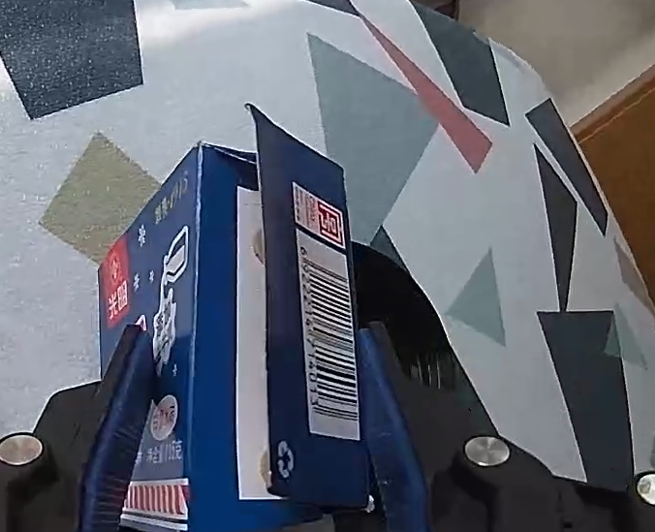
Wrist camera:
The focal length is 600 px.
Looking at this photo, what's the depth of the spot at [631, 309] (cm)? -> 45.3 centimetres
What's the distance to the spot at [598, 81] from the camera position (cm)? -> 106.3 centimetres
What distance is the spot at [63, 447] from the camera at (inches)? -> 3.2 inches
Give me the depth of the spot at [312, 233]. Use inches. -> 5.4 inches
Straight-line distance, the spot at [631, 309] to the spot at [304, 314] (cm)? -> 41.7 centimetres
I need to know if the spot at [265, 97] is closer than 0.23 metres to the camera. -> no
